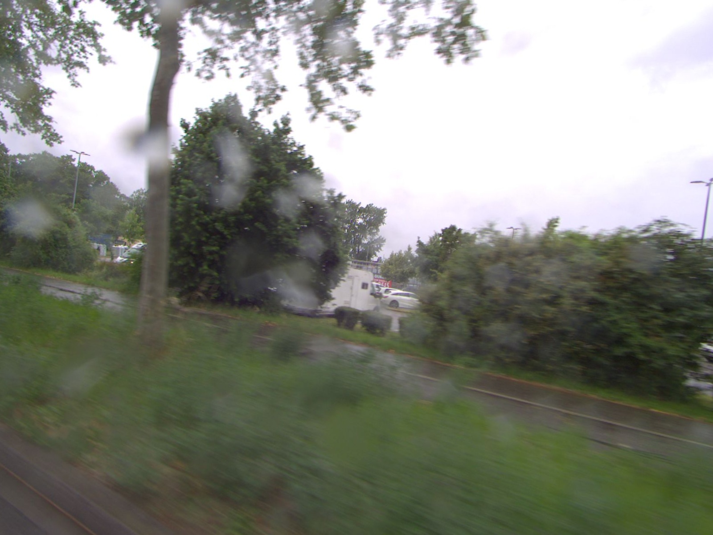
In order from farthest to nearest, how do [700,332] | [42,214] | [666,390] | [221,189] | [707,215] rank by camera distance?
[707,215], [42,214], [221,189], [666,390], [700,332]

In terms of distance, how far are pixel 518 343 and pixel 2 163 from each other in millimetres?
11250

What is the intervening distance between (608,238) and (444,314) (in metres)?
3.85

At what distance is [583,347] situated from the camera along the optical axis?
351 inches

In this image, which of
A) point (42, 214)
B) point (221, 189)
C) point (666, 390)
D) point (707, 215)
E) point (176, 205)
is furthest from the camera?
point (707, 215)

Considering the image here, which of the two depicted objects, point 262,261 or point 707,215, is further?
point 707,215

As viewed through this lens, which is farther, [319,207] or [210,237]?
[319,207]

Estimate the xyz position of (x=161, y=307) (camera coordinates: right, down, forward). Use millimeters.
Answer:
(-2445, 489, 5476)

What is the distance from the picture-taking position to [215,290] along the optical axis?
46.7ft

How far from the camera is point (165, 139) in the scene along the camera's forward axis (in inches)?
213

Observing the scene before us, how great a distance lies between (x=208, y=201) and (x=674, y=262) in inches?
475

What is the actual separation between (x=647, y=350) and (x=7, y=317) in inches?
420

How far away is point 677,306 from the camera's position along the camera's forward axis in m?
8.59

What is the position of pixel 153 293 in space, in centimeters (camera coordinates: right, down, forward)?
(-251, 30, 540)

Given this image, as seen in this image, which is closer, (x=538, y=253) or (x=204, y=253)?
(x=538, y=253)

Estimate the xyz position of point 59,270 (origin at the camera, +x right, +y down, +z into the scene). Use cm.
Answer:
(-1407, 13, 2064)

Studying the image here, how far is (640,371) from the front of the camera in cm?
919

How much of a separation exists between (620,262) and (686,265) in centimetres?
133

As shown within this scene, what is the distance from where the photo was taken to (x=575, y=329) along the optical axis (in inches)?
367

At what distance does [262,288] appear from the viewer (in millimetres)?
15250

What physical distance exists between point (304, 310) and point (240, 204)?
25.9ft

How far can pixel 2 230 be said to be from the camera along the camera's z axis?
2259cm

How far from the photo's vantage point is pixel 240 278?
47.2ft
